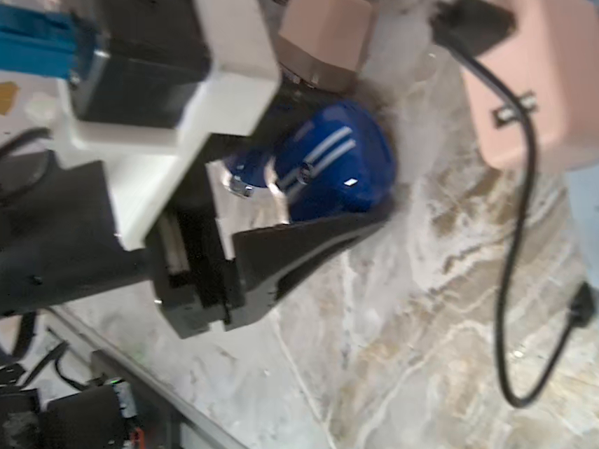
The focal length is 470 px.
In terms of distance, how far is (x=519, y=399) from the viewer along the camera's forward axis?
18.1 cm

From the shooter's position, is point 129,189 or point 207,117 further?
point 129,189

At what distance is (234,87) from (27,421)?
1.418 ft

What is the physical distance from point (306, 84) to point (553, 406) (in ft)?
0.592

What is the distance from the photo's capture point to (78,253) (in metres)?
0.201

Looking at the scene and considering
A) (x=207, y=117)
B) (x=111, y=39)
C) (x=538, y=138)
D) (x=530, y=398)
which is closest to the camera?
(x=538, y=138)

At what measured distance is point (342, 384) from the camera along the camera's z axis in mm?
276

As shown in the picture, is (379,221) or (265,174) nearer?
(379,221)

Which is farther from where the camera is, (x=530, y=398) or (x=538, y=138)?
(x=530, y=398)

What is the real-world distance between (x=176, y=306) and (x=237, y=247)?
0.029 meters

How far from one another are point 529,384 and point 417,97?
0.432ft

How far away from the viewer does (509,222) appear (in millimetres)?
182

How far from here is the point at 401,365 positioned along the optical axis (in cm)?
23.8

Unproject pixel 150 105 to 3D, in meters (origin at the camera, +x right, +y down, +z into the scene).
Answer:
(-0.037, -0.029, 0.139)

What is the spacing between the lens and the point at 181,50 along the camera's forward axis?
0.418 ft

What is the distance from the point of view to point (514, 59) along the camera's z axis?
102mm

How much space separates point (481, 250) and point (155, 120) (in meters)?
0.132

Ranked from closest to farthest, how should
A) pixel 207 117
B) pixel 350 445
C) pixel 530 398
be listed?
pixel 207 117 → pixel 530 398 → pixel 350 445

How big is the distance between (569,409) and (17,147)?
0.225 metres

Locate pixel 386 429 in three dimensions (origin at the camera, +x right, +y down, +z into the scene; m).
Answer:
(0.047, 0.103, 0.249)

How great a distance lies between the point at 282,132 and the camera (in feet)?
0.831

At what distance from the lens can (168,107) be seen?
0.463 feet

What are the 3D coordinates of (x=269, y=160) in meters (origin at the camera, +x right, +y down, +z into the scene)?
(-0.013, -0.032, 0.264)
